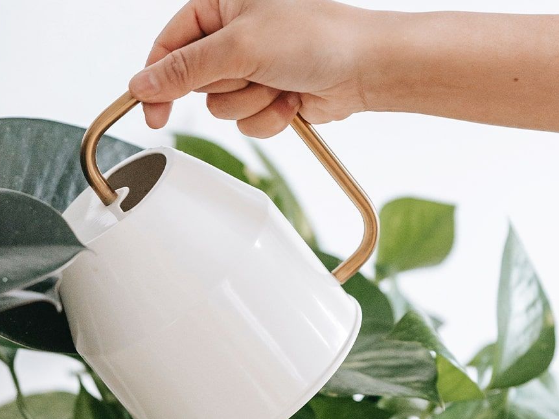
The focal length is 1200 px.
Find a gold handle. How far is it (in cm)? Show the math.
Pixel: (297, 127)
Endpoints: (84, 133), (376, 213)
Apparent size = √((376 − 84)² + (213 − 133)²) = 303 px
True size ≈ 15.9 cm
Depth = focal length × true size / apparent size = 1200 × 15.9 / 303 = 63.0 cm
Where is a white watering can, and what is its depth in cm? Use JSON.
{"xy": [190, 306], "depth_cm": 55.3}
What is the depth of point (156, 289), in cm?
55.5
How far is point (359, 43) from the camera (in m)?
0.67
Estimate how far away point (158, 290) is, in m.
0.56
